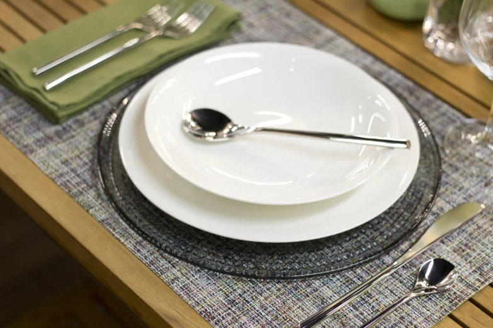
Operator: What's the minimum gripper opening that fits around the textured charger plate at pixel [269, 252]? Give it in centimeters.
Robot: 25.8 centimetres
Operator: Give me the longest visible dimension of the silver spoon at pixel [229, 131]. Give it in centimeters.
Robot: 20.5 centimetres
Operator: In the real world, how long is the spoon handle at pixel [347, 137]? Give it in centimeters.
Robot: 13.4 centimetres
